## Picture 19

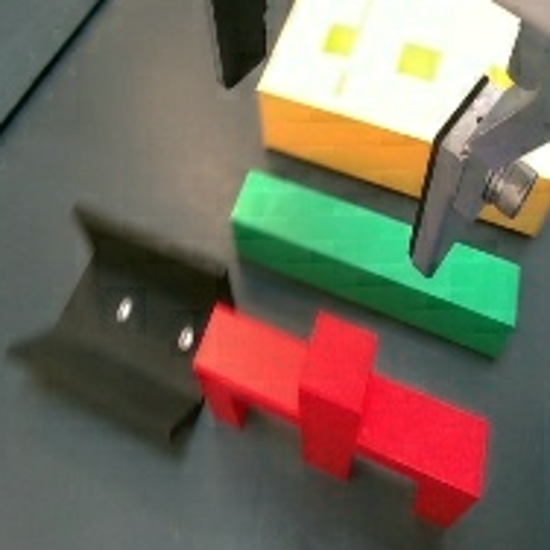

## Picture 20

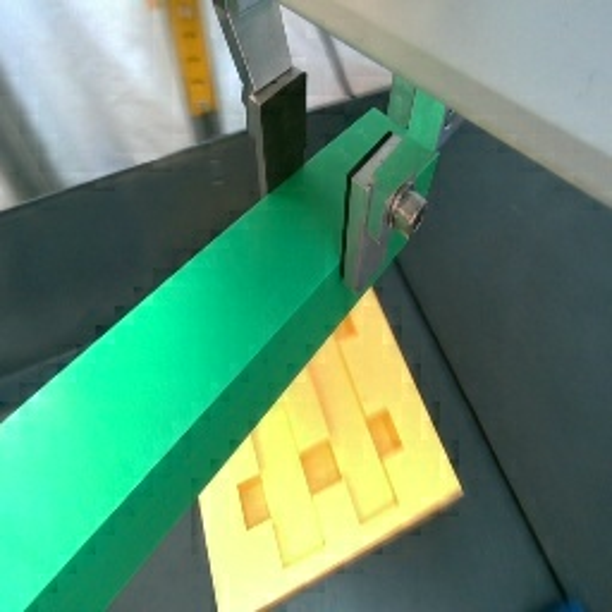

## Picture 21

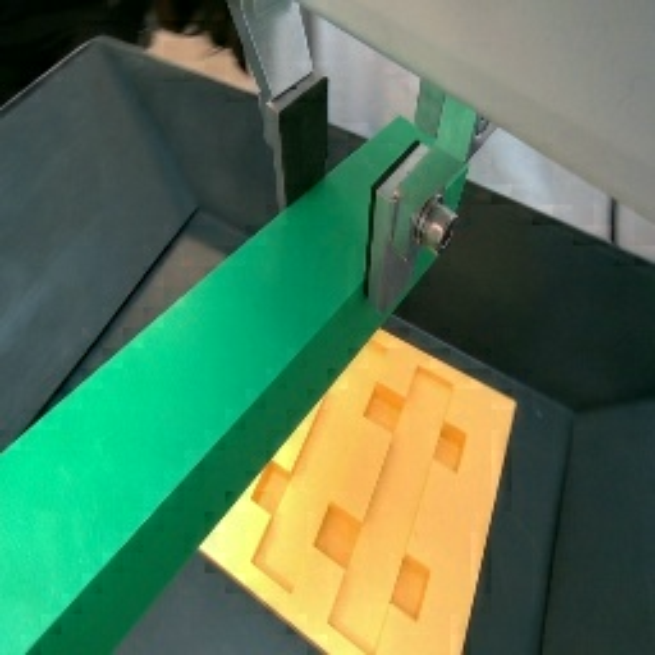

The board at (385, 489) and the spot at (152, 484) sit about 301 mm from each other.
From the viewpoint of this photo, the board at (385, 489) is 367 mm away.
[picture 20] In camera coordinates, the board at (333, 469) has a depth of 358 mm.
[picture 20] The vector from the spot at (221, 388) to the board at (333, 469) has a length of 268 mm.
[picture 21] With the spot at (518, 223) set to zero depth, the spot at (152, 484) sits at -278 mm.
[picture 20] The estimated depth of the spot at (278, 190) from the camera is 162 mm.
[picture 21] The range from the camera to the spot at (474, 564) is 328 mm.
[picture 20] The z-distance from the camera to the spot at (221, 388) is 116 mm.
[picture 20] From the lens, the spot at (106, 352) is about 120 mm away.
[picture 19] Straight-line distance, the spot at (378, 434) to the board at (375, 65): 229 mm.
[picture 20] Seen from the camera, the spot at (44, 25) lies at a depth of 453 mm.
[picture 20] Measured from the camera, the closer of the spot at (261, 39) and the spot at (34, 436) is the spot at (34, 436).
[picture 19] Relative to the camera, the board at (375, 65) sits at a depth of 360 mm.
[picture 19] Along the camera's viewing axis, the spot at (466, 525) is 275 mm out.
